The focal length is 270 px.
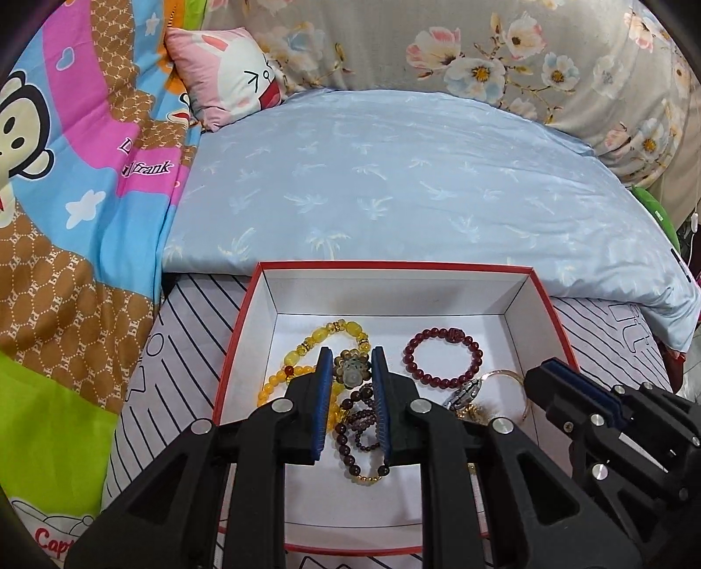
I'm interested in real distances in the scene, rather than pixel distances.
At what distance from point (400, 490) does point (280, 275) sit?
0.18 meters

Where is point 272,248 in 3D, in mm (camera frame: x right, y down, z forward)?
(-74, -34, 245)

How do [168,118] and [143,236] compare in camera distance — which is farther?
[168,118]

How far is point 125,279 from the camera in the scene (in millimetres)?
219

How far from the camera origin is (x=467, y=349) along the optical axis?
215mm

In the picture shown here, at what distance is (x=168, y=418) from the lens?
0.537 ft

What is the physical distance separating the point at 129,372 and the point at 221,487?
24.5 centimetres

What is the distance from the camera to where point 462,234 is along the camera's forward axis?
267 millimetres

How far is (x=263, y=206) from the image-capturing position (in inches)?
11.39

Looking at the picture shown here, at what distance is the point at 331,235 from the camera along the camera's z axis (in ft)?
0.85

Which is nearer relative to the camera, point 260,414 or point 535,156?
point 260,414

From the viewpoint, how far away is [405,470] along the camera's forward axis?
0.15m

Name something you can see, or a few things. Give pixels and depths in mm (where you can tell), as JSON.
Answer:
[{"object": "dark red bead bracelet", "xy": [443, 346]}, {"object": "dark purple bead string", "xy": [355, 420]}, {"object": "pink cartoon pillow", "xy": [228, 75], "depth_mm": 482}, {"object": "gold bangle", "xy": [504, 373]}, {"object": "yellow bead bracelet", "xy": [316, 337]}, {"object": "red box", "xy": [394, 265], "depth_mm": 197}]

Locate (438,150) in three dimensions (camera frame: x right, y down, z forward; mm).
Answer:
(159, -243, 429)

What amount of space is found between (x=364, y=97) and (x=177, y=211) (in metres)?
0.67

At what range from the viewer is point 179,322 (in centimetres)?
22.8

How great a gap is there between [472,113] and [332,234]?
0.76 metres

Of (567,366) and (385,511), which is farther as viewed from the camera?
(385,511)
